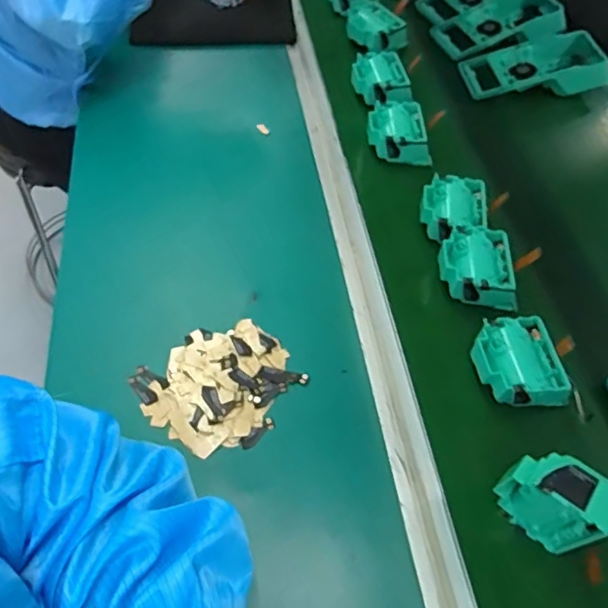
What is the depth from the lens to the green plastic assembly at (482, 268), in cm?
55.6
